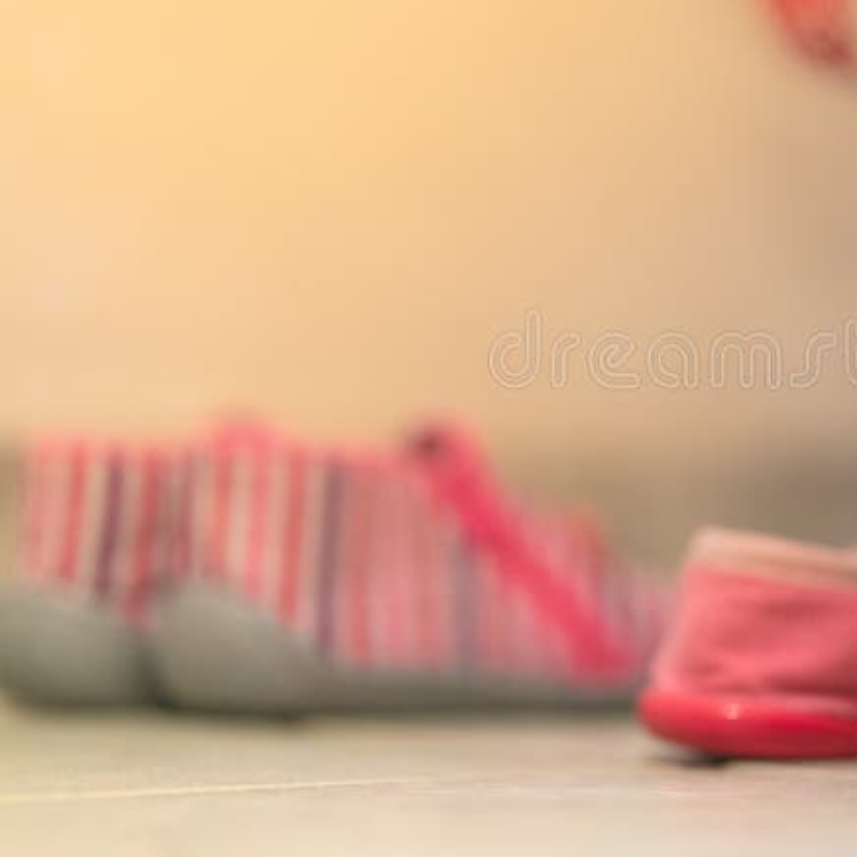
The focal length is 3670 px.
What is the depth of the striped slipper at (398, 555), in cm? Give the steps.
Opposite edges: (158, 596), (654, 641)
Physical size parallel to the image plane ≈ 14.5 cm
Apparent size = √((654 - 158)² + (641 - 596)²) = 498 px
Depth = focal length · physical size / apparent size = 3670 · 14.5 / 498 = 106.9 cm
